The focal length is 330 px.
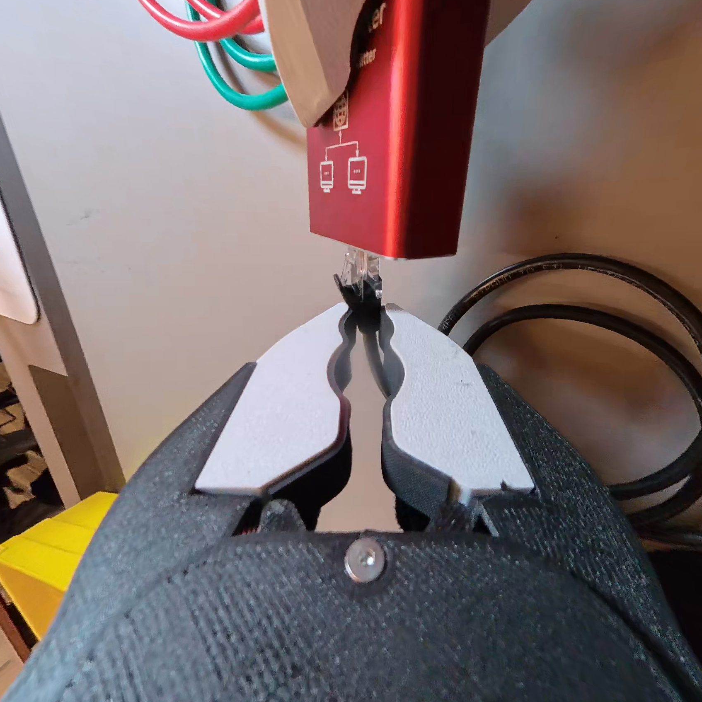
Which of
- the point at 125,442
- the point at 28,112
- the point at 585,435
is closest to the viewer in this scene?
the point at 585,435

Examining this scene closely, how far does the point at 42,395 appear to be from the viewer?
43.3 cm

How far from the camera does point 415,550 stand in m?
0.052

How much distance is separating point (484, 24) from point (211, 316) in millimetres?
223

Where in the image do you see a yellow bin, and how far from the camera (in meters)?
[34, 559], 0.332 meters

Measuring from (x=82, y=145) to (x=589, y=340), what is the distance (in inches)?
13.40

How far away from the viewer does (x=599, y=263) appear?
0.123 metres

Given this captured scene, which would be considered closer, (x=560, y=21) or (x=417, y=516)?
(x=560, y=21)

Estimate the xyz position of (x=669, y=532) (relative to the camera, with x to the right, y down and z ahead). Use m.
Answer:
(0.145, 0.082, 0.149)

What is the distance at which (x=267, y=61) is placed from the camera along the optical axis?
0.145m

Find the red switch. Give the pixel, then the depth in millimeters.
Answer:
(392, 175), 72 millimeters

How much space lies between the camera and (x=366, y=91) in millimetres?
73

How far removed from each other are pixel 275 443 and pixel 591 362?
5.53 inches

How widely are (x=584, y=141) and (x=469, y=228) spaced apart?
5.0 centimetres

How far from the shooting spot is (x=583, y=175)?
11.9 centimetres

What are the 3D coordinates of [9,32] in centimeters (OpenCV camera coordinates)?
(-23.3, -21.9, 23.0)

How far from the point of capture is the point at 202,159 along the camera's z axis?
0.197 metres

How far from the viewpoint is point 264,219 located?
0.193 m

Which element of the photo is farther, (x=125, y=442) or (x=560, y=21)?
(x=125, y=442)
